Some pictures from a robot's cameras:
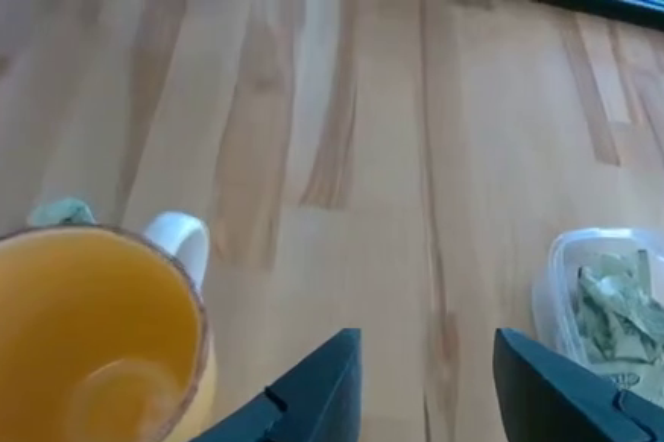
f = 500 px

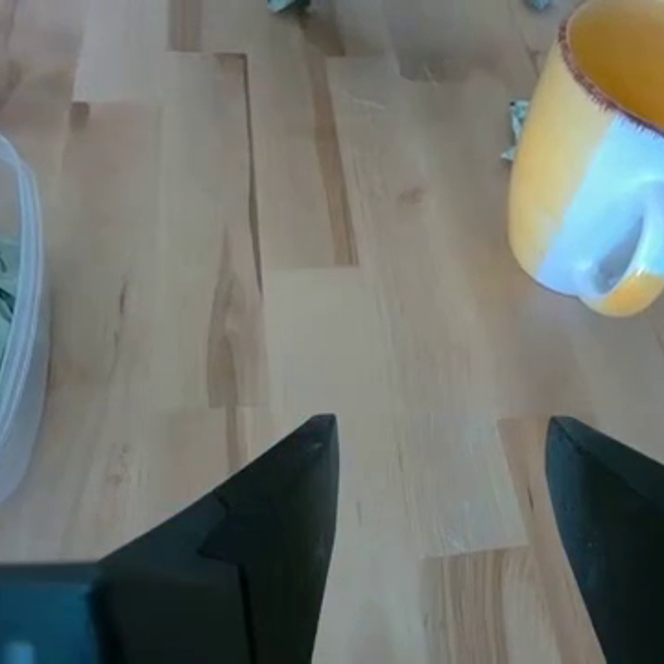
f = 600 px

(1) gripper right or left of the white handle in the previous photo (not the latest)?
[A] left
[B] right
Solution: B
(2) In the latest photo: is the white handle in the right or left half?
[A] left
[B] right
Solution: B
